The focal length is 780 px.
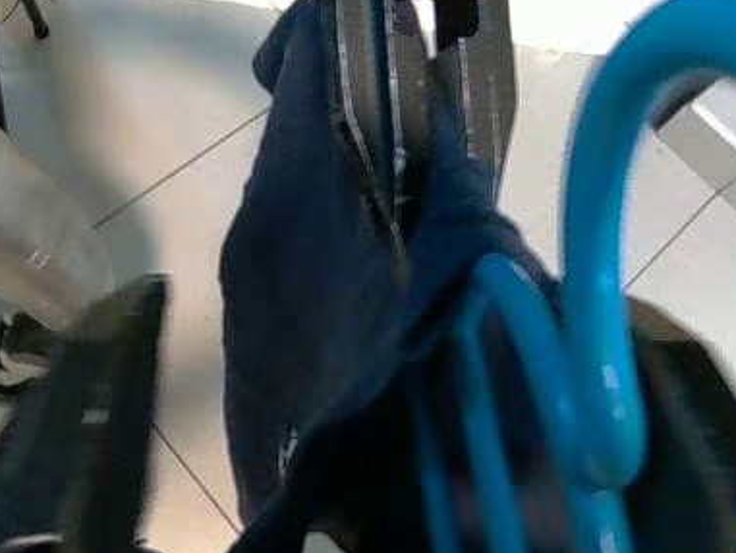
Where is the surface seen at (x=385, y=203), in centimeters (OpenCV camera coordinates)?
(0.3, -1.4, 14.3)

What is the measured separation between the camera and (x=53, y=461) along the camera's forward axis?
74mm

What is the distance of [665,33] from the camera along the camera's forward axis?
62 millimetres

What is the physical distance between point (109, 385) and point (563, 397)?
46 millimetres

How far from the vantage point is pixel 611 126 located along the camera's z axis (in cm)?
6.8

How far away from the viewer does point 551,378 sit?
0.081m

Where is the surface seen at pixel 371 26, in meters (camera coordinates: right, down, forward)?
(0.001, -0.047, 0.143)

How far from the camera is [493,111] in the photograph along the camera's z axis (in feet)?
0.505

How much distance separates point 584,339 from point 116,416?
4.8 cm

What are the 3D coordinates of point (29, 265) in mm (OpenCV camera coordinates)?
(-218, -7, 488)

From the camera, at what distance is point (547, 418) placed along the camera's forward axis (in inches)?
3.19

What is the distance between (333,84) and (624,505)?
0.093 metres

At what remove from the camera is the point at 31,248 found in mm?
482

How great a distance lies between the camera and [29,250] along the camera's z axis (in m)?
0.480

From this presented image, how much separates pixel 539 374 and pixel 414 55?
3.25 inches

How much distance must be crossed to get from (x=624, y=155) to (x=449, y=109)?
8.2 cm

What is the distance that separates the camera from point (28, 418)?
79 mm
